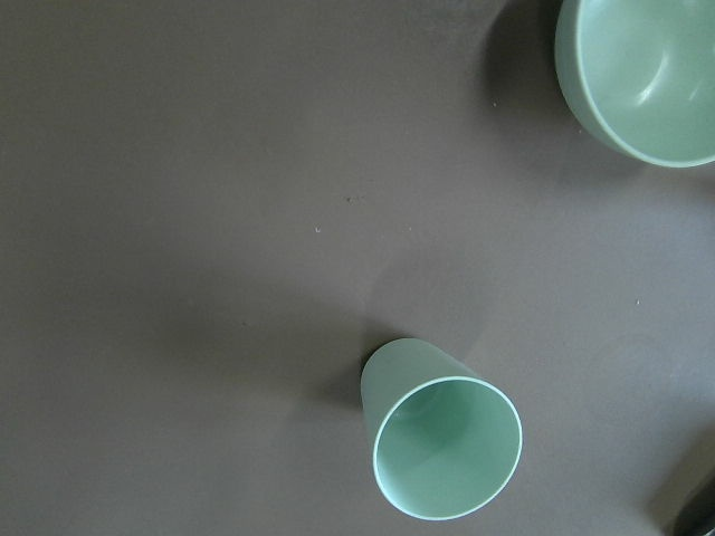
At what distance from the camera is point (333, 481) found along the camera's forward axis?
33.5 centimetres

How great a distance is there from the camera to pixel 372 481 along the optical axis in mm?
341

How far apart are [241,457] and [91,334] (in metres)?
0.116

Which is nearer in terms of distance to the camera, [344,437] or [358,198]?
[358,198]

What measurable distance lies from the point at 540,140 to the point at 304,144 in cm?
14.3

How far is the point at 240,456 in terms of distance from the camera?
12.56 inches

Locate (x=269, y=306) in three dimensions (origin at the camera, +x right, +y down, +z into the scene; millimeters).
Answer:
(-52, 24, 303)

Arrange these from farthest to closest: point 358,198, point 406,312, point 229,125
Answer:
point 406,312, point 358,198, point 229,125

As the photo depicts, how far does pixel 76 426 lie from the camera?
0.972 feet

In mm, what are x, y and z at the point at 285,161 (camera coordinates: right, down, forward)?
(-41, -59, 288)

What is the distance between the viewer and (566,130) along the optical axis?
0.315 m

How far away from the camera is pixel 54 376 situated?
28.8cm

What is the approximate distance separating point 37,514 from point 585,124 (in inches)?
15.14

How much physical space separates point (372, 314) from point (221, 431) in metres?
0.116

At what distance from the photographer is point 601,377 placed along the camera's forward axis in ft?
1.174

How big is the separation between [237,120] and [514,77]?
6.36 inches

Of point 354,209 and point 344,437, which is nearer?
point 354,209

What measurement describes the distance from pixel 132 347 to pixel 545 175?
266mm

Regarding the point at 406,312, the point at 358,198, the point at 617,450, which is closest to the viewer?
the point at 358,198

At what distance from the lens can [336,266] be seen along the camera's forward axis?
12.05 inches

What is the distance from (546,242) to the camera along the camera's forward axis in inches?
12.94

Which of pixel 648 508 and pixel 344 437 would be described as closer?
pixel 344 437

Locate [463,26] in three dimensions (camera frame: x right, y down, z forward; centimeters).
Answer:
(5.9, -13.6, 29.1)
